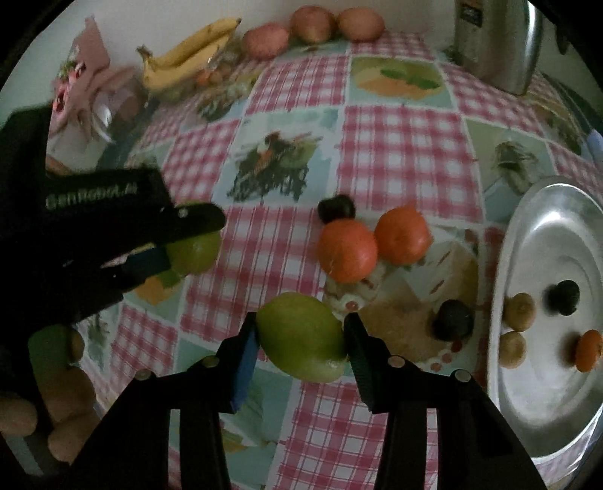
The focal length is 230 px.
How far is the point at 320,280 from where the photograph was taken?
164mm

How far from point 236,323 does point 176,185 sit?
0.186 meters

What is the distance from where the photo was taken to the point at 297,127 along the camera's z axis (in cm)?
20.7

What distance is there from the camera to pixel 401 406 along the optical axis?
0.053 meters

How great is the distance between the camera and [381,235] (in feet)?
0.440

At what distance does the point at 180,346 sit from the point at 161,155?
0.275 meters

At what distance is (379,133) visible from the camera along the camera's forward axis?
17.7cm

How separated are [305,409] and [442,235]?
0.525 feet

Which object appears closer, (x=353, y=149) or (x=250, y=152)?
(x=353, y=149)

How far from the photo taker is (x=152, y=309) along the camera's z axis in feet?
0.681

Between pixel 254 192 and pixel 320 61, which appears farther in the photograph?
pixel 320 61

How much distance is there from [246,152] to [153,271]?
0.152 meters

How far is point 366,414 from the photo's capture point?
0.423ft

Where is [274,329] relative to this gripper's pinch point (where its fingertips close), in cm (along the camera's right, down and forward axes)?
(-1.3, -0.4, -2.7)

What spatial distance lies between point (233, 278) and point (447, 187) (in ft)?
0.621

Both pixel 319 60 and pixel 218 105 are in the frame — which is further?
pixel 218 105

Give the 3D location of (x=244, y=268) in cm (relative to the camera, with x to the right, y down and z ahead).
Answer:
(-4.5, 0.8, 18.5)

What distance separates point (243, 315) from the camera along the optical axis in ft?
0.574

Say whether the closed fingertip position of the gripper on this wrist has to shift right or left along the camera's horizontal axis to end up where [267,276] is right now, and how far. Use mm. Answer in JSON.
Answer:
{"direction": "left", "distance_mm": 26}

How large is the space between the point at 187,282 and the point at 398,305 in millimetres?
183

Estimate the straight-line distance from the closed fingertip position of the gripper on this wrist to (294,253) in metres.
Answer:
0.062

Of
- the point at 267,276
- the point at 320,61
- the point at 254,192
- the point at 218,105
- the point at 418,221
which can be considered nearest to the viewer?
the point at 418,221

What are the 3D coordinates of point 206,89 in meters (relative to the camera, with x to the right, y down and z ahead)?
(-0.163, -0.296, 0.298)

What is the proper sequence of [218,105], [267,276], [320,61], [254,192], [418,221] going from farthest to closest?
[218,105] > [320,61] > [254,192] > [267,276] > [418,221]

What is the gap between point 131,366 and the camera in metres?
0.195

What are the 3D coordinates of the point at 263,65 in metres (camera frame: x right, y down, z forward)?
(-0.059, -0.312, 0.271)

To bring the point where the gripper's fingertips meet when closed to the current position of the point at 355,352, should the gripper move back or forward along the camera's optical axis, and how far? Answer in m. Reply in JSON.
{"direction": "back", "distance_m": 0.040}
